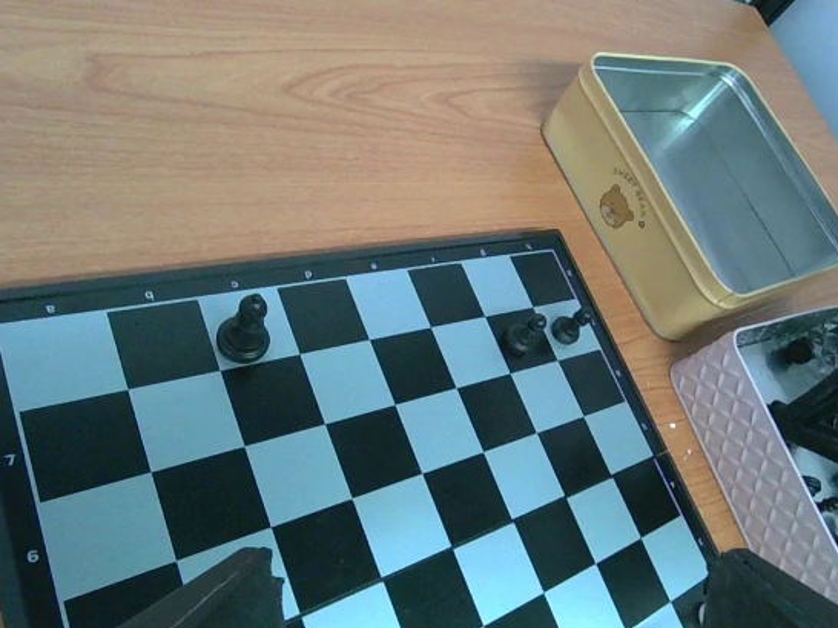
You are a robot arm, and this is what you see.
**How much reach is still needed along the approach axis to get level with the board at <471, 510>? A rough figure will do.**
5 inches.

